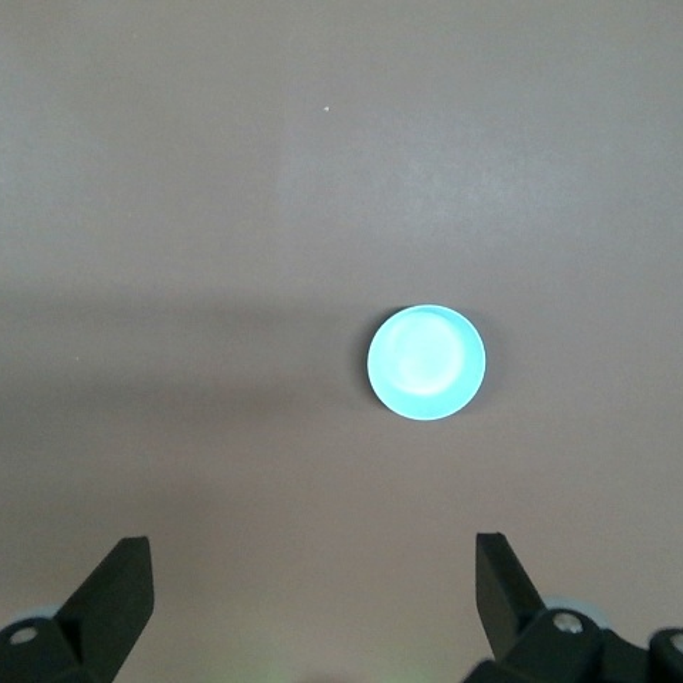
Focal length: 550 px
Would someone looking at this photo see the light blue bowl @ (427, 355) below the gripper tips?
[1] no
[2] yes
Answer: 1
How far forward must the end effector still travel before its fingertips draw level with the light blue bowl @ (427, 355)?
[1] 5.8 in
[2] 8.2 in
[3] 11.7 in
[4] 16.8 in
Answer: 4
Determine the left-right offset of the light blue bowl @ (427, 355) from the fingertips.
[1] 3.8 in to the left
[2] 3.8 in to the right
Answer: 2
